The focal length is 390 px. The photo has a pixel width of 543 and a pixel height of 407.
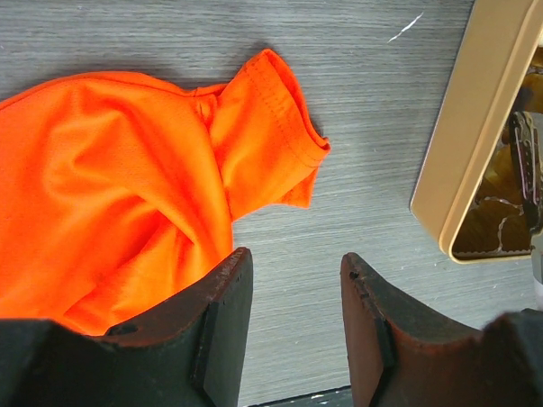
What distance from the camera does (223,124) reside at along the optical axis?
0.224m

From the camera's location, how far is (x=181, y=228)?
22.2 cm

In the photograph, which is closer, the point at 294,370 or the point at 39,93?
the point at 39,93

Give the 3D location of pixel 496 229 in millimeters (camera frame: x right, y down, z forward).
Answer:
(167, 19, 276)

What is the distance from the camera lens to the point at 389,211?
0.302m

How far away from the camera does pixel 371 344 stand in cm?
7.6

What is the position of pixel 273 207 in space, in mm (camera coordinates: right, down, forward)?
(2, 3, 280)

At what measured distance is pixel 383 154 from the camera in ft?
0.893

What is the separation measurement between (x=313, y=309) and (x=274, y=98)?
0.681ft

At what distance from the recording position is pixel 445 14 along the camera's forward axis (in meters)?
0.227

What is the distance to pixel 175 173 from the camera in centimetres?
22.8

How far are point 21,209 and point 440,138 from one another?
0.265 m

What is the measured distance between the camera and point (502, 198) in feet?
0.886

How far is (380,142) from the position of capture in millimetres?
267

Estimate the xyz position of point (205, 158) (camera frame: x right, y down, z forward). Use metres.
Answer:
(-0.037, -0.025, 0.226)

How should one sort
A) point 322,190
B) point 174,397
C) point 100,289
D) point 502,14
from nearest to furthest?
point 174,397 < point 502,14 < point 100,289 < point 322,190

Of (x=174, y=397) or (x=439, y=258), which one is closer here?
(x=174, y=397)

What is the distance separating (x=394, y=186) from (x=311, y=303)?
0.129 meters

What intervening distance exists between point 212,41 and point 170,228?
0.107m

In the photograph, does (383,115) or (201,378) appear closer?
(201,378)

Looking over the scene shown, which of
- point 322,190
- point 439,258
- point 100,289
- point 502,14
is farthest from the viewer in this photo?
point 439,258

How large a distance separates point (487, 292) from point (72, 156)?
393 millimetres

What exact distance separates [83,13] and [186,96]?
60mm
